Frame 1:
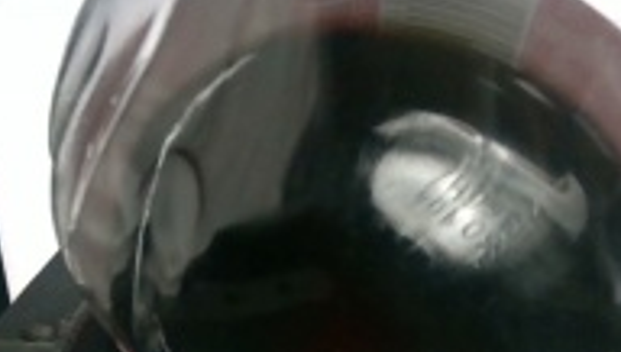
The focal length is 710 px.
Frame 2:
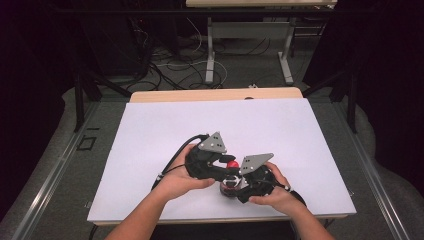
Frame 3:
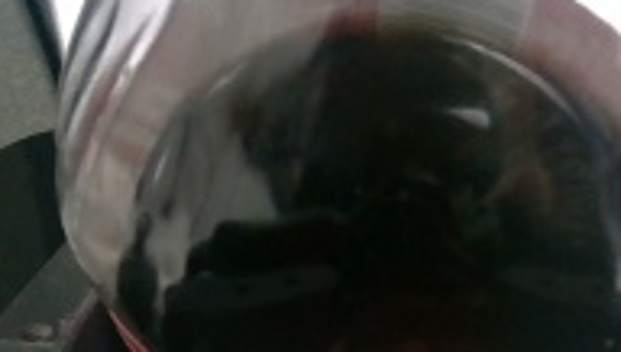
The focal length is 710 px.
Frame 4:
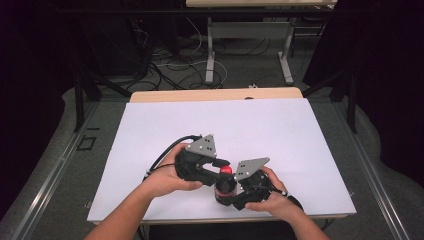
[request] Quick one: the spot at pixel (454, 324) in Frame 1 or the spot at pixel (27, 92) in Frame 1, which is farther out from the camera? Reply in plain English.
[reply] The more distant is the spot at pixel (27, 92) in Frame 1.
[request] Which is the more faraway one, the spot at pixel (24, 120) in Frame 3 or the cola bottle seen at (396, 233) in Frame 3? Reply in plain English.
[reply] The spot at pixel (24, 120) in Frame 3 is more distant.
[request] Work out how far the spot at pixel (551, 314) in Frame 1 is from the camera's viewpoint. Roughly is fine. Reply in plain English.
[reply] That's 2 inches.
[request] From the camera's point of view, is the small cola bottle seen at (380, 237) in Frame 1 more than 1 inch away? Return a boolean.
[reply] true
